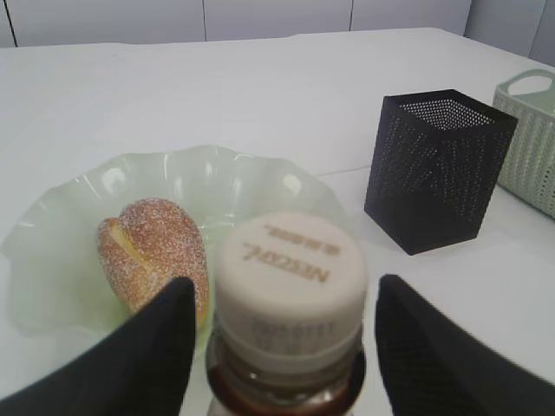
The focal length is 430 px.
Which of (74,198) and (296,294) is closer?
(296,294)

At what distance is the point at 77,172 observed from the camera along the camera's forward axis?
433 millimetres

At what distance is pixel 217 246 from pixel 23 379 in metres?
0.15

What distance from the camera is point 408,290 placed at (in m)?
0.11

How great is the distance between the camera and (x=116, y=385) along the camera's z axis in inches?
2.73

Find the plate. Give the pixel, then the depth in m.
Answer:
[216, 181], 0.366 m

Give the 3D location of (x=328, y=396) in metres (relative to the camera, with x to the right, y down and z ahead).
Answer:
(0.010, 0.041, 0.087)

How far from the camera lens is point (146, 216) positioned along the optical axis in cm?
26.6

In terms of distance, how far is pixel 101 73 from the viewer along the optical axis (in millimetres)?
706

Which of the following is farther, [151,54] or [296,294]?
[151,54]

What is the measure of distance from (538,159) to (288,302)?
0.39m

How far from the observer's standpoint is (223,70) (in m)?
0.74

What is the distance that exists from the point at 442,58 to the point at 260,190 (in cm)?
66.4

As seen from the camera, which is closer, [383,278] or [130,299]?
[383,278]

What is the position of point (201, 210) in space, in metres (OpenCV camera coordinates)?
(-0.065, 0.014, 0.360)

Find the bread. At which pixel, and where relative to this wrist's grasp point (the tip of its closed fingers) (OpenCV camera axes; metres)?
[151, 252], offset (-0.076, 0.002, 0.128)

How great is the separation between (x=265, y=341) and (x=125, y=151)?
17.22 inches

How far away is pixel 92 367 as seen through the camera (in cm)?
7.5

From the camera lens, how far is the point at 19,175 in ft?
1.39
